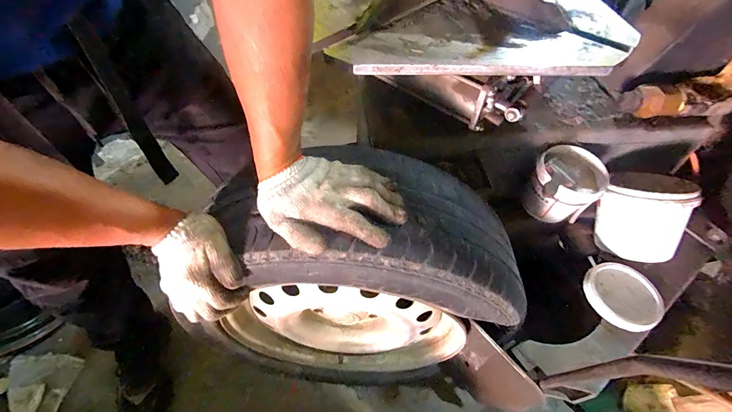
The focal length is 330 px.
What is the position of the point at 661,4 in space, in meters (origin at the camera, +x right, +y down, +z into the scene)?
(0.714, -0.486, 0.788)

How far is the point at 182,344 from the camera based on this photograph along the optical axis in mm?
872

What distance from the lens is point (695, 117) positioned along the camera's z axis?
689mm

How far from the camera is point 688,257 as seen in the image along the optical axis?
73.6 cm

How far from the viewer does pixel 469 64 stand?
0.422 metres

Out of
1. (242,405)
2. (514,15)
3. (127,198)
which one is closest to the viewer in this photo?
(127,198)

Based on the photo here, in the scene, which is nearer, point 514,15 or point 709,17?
point 514,15

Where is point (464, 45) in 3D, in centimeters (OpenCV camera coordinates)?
(13.5, -22.0, 44.9)

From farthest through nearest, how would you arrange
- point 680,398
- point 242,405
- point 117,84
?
point 242,405 > point 680,398 > point 117,84

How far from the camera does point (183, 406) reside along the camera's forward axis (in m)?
0.832

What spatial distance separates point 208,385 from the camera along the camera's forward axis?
85.8 cm

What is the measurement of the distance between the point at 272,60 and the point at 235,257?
0.233 meters

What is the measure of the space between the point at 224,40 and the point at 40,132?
293mm

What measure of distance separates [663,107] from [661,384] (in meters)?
0.544

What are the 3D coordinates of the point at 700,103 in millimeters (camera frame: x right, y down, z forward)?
(679, -208, 661)

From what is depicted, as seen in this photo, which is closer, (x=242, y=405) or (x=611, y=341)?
(x=611, y=341)

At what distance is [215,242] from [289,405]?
0.675m

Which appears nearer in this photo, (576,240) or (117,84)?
(117,84)

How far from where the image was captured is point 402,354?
2.429ft

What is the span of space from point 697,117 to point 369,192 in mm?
782

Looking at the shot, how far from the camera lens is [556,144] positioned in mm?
653

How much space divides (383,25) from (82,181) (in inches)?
16.50

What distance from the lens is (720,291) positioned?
75.0 centimetres
